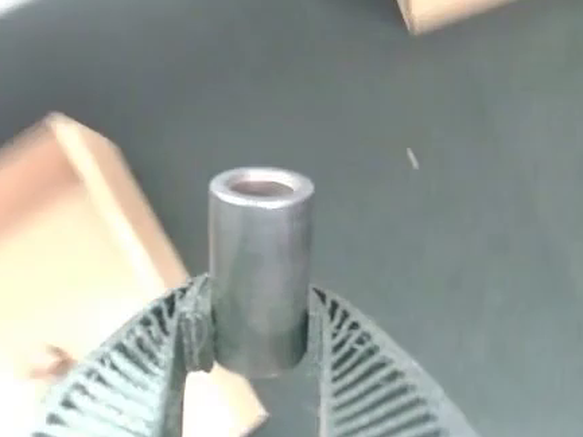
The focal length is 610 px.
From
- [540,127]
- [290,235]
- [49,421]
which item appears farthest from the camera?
[540,127]

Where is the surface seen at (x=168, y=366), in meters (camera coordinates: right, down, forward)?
(-0.021, 0.025, 0.104)

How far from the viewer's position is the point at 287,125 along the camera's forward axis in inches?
10.91

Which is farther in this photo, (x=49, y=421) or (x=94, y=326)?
(x=94, y=326)

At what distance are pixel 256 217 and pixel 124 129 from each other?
21.0 centimetres

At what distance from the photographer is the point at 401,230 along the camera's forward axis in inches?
10.15

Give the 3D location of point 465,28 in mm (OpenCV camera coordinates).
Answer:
(73, -80, 259)

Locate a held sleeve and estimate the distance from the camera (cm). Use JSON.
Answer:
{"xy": [261, 246], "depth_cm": 11.3}

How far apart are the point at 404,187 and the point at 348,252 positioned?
0.036m

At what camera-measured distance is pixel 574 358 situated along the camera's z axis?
23.5 cm

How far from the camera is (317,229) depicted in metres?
0.268

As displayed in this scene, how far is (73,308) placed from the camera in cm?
29.0

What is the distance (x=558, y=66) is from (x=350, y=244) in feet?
0.356

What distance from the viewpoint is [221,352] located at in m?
0.125

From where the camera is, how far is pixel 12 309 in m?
0.300

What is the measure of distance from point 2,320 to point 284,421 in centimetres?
15.0

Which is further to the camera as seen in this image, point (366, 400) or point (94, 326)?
point (94, 326)

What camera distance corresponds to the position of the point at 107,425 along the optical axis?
3.56 inches
